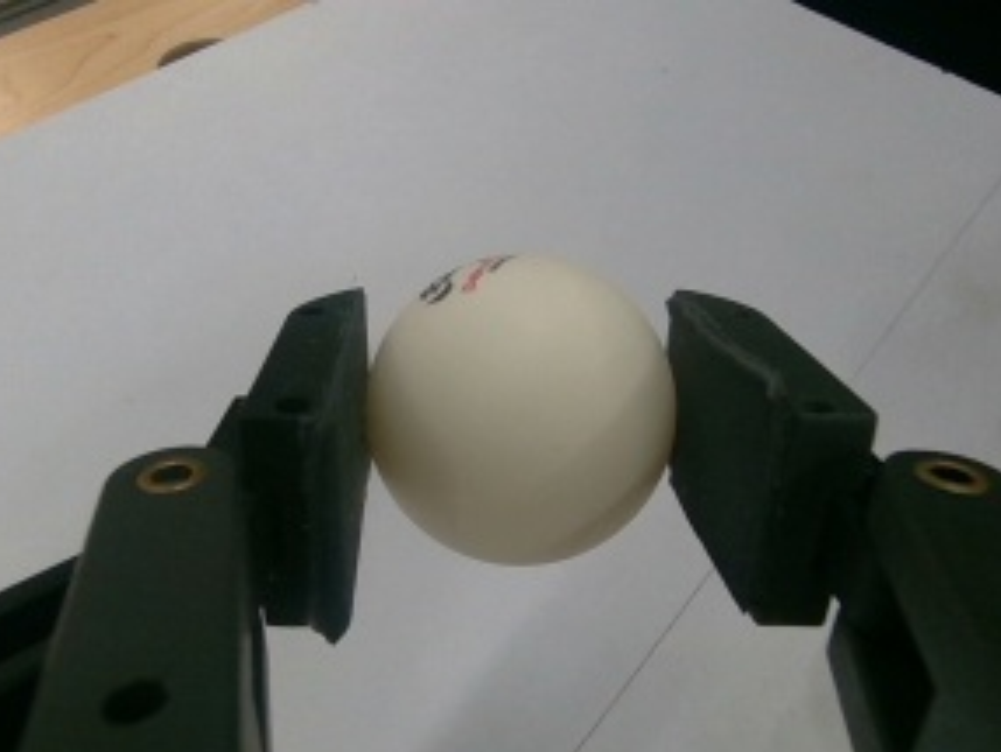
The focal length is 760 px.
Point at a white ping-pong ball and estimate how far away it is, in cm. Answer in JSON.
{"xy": [498, 456], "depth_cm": 9.5}
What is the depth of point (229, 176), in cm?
29.1
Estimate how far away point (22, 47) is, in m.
0.369
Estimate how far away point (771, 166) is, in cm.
32.7
